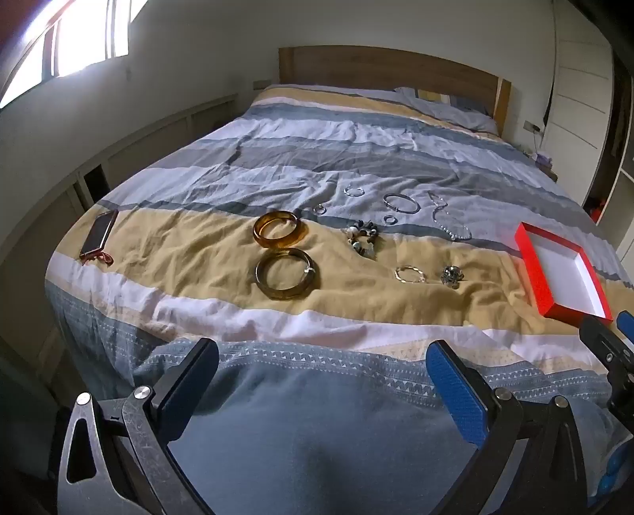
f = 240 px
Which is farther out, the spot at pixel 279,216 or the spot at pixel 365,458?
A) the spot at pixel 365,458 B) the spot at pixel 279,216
B)
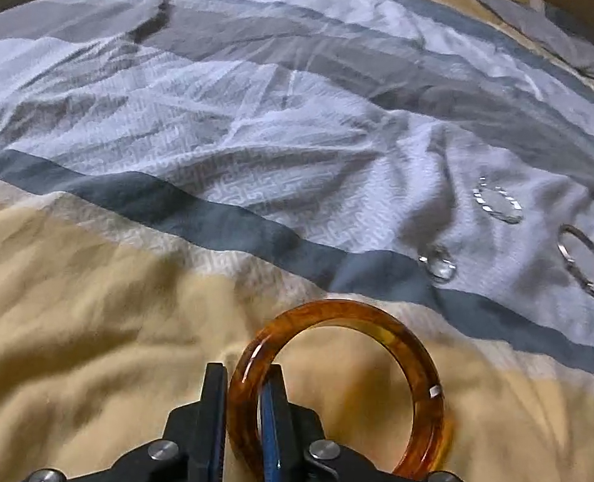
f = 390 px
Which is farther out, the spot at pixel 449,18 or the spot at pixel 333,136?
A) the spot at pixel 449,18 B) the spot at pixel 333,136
A)
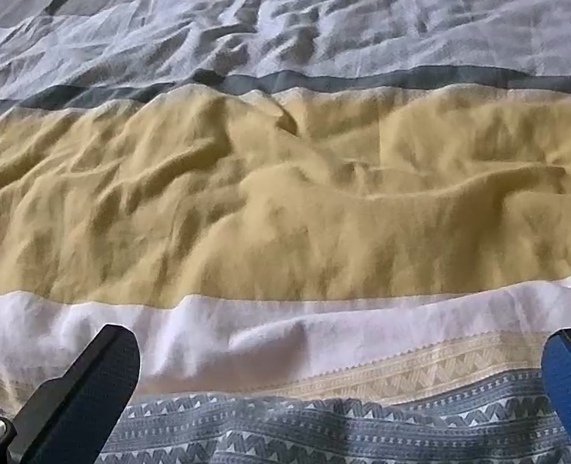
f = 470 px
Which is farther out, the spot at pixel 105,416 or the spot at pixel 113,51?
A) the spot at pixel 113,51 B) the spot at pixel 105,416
A)
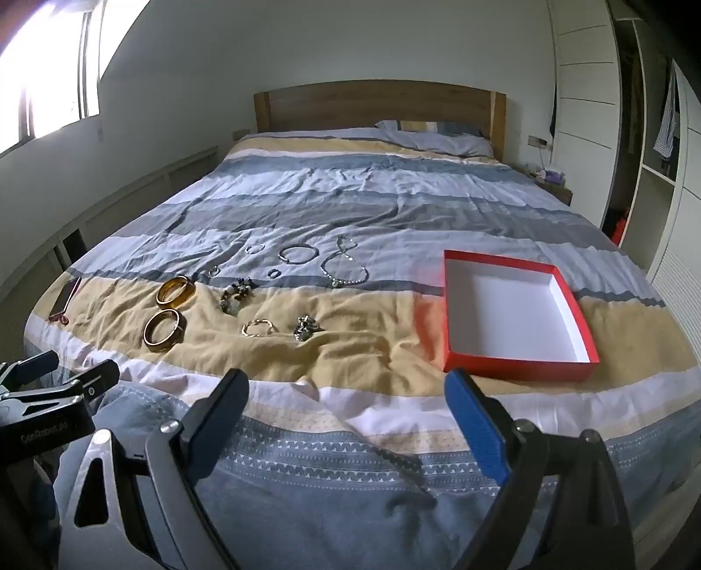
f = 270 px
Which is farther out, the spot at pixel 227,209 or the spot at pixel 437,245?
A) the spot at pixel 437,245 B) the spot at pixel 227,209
B)
